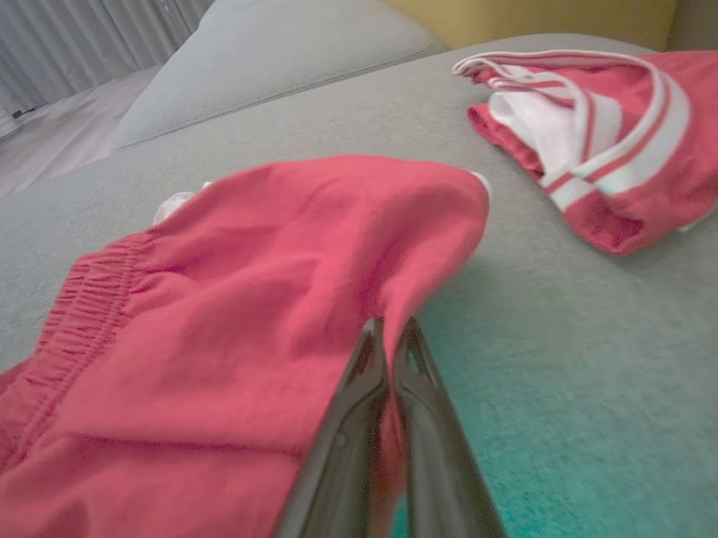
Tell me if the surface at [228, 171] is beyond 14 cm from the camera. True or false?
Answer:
true
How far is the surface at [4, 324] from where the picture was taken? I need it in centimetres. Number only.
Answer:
19.5
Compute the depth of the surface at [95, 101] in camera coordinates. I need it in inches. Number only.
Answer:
108.3
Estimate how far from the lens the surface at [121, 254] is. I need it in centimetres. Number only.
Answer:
14.0
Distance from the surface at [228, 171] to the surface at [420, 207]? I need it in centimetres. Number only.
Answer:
18.5
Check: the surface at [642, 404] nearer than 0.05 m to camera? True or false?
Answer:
false
